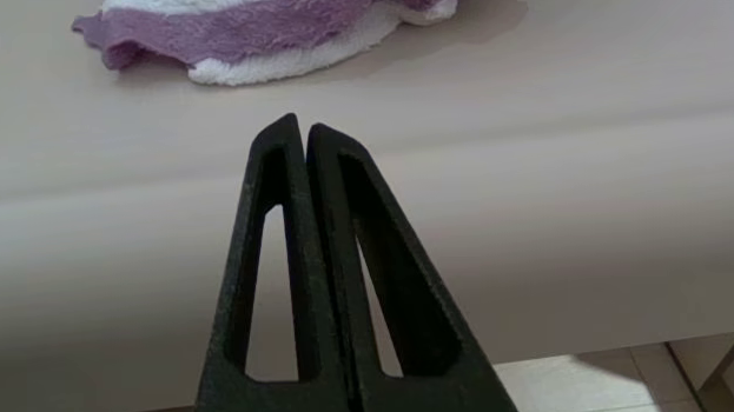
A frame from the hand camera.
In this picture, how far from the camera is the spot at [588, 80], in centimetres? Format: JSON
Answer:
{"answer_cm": 23.8}
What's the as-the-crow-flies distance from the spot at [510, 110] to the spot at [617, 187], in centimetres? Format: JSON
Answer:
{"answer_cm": 3.7}
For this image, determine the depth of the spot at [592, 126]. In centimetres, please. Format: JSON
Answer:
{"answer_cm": 22.1}
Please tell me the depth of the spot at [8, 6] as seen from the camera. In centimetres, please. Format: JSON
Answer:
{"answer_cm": 25.7}
